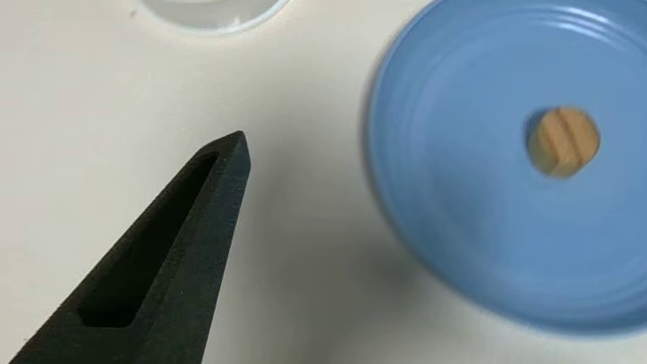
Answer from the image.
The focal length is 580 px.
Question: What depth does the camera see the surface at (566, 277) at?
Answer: 0.27 metres.

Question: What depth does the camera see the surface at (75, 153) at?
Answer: 0.31 metres.

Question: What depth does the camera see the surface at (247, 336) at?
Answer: 0.28 metres.

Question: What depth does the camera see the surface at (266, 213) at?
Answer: 0.30 metres.

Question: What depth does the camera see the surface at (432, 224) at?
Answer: 0.28 metres.

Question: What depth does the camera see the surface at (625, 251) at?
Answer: 0.28 metres.

